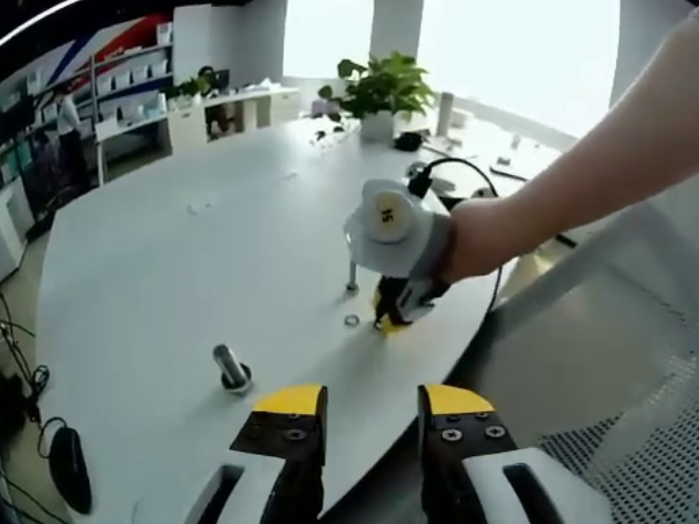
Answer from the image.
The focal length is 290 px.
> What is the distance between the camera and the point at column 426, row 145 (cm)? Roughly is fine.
101 centimeters.
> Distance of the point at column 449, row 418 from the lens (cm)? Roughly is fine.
8 centimeters.
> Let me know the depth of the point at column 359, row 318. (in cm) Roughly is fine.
37 centimeters.
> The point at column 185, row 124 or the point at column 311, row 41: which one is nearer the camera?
The point at column 185, row 124.
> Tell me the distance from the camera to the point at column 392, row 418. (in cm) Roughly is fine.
26 centimeters.
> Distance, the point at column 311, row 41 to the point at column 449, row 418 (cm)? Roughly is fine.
439 centimeters.
